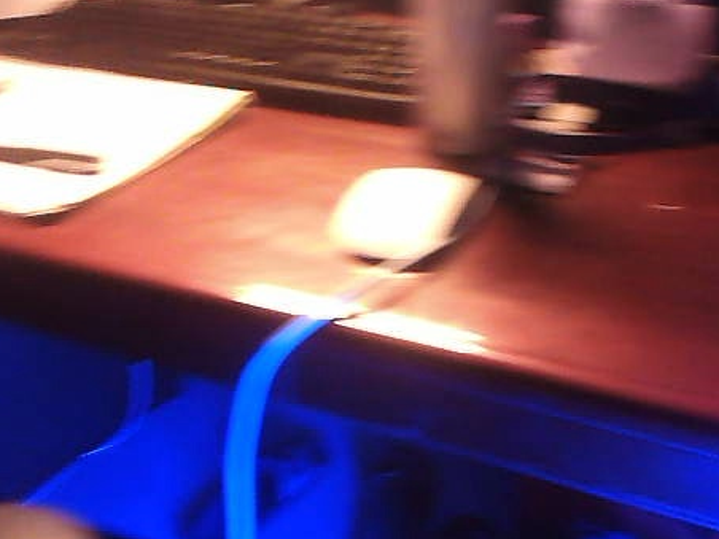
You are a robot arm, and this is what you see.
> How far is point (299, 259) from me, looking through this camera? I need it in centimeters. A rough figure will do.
Its depth is about 41 centimeters.
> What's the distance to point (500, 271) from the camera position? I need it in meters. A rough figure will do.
Maybe 0.39 meters.
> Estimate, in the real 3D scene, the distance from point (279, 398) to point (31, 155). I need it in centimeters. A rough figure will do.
About 27 centimeters apart.
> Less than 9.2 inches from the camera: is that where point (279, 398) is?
No.
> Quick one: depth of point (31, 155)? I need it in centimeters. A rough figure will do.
52 centimeters, roughly.
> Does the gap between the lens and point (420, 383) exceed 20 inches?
No.
